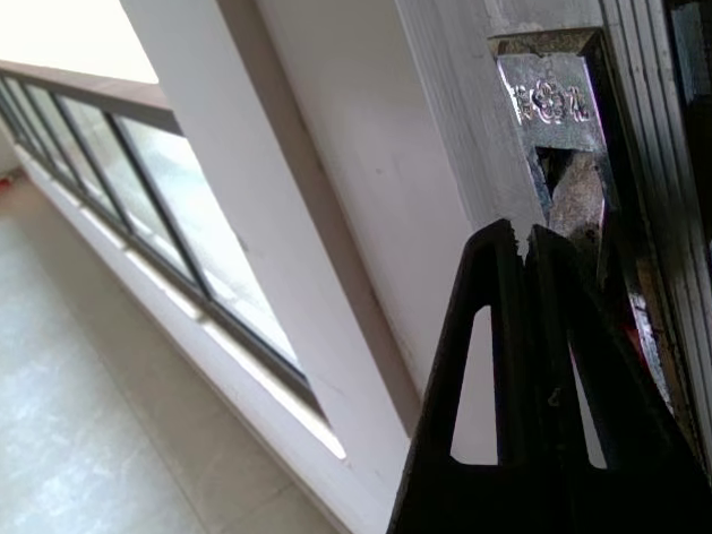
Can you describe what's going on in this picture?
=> A black two-fingered gripper is reaching toward a worn metal latch set into a pale, ridged frame. Off to the left, a tiled floor runs alongside a low white wall topped by a dark-framed railing with clear panels. The whole view is tilted.
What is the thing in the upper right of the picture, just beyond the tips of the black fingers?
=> It's a worn metal latch with an embossed emblem on its plate.
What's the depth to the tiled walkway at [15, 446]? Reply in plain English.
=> Somewhere near 3.30 m.
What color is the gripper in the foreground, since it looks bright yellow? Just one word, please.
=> Black
